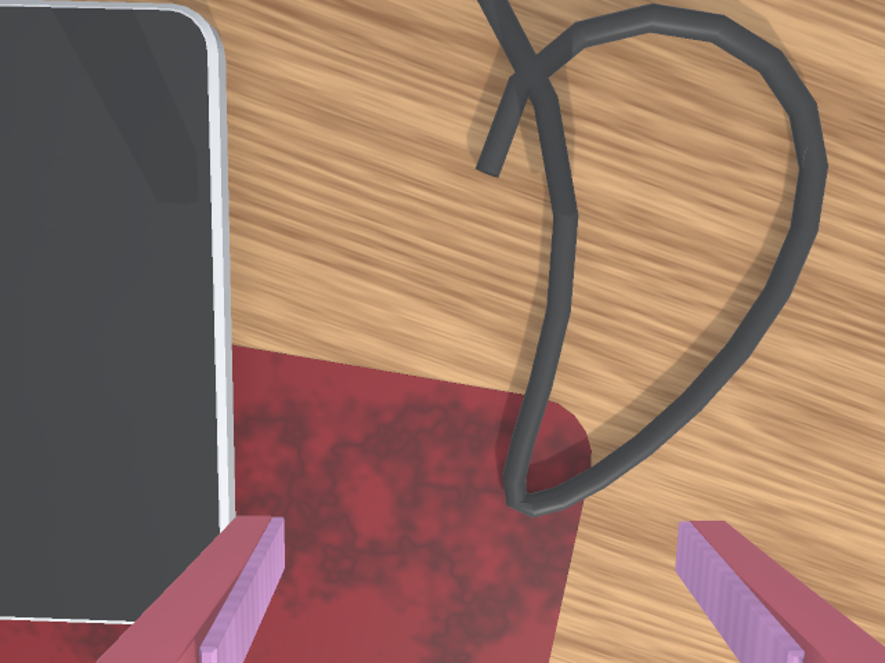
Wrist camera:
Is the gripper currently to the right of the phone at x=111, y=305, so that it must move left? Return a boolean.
True

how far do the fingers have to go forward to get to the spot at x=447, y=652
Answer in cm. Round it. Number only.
5

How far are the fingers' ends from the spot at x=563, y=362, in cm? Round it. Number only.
6

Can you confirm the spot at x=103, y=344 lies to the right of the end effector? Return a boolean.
False

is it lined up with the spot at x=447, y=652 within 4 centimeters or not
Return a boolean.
False

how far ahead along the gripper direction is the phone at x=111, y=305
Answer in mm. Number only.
46

